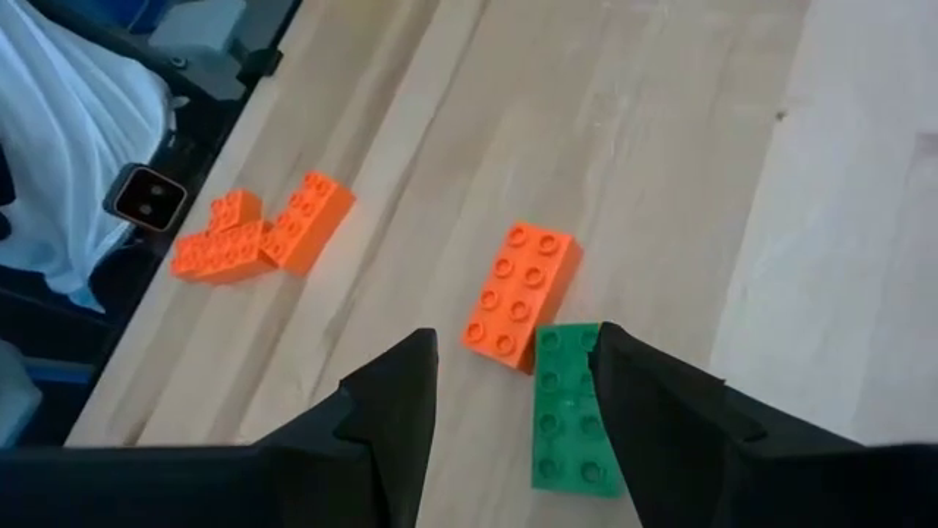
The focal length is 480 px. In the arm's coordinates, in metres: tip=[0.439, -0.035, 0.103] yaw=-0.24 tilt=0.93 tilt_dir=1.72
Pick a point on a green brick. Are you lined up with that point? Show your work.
Green brick: at (570, 407)
Going straight down, the gripper lands at: (612, 418)
Error right in the image ≈ -0.011 m
Error up in the image ≈ 0.002 m
Image right, in the arm's axes = (cos(yaw), sin(yaw)) = (cos(-0.24), sin(-0.24)) = (0.971, -0.238)
Image up, in the arm's axes = (-sin(yaw), cos(yaw)) = (0.238, 0.971)
Move = error right × image right + error up × image up = -0.011 × (0.971, -0.238) + 0.002 × (0.238, 0.971) = (-0.010, 0.005) m
New position = tip + move = (0.439, -0.035) + (-0.010, 0.005) = (0.429, -0.030) m
Distance to move = √((-0.010)² + 0.005²) = 0.011 m
Lined up (within 0.02 m)? 0.011 < 0.02, so yes
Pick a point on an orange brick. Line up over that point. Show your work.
Orange brick: at (521, 291)
Going straight down, the gripper lands at: (612, 418)
Error right in the image ≈ -0.029 m
Error up in the image ≈ 0.054 m
Image right, in the arm's axes = (cos(yaw), sin(yaw)) = (cos(-0.24), sin(-0.24)) = (0.971, -0.238)
Image up, in the arm's axes = (-sin(yaw), cos(yaw)) = (0.238, 0.971)
Move = error right × image right + error up × image up = -0.029 × (0.971, -0.238) + 0.054 × (0.238, 0.971) = (-0.015, 0.059) m
New position = tip + move = (0.439, -0.035) + (-0.015, 0.059) = (0.424, 0.024) m
Distance to move = √((-0.015)² + 0.059²) = 0.061 m
Lined up before the move (within 0.02 m)? 0.061 ≥ 0.02, so no
